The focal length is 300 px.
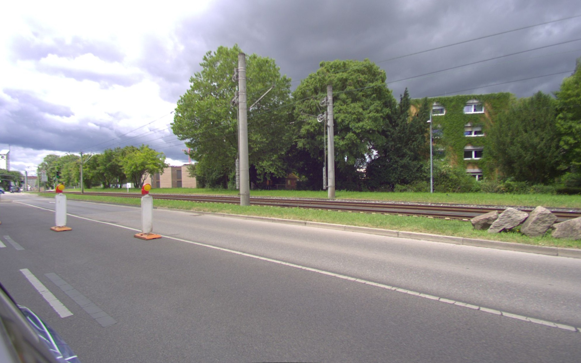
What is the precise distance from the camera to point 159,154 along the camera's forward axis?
54343 millimetres

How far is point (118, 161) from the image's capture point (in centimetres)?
5787

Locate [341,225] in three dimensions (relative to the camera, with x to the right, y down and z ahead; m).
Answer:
(1.70, 1.34, 9.18)

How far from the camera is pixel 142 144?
59.3 m

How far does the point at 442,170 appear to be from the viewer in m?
28.5

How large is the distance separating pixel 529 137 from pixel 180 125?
3318cm

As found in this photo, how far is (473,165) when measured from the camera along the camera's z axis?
115ft

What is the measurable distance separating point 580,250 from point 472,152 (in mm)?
38228

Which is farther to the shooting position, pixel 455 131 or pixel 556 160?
pixel 455 131

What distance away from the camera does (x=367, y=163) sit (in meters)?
40.3

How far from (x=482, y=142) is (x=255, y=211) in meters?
32.8

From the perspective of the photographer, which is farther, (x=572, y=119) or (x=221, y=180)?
(x=221, y=180)

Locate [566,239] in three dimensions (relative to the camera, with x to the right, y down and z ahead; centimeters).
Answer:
(566, 115, 608)

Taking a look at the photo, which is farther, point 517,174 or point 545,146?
point 517,174

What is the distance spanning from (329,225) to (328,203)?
32.1 feet

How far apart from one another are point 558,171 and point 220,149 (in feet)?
116

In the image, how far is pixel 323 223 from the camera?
9.63 metres

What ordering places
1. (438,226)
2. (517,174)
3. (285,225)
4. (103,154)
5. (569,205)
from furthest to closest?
(103,154), (517,174), (569,205), (285,225), (438,226)

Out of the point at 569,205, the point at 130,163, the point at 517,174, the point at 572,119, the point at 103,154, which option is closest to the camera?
the point at 569,205

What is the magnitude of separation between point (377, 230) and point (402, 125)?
24.3 metres

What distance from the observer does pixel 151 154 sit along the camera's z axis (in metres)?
54.4

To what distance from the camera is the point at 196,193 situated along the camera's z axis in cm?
3545

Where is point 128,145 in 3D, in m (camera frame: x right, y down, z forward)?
(-26.65, -5.84, 51.17)
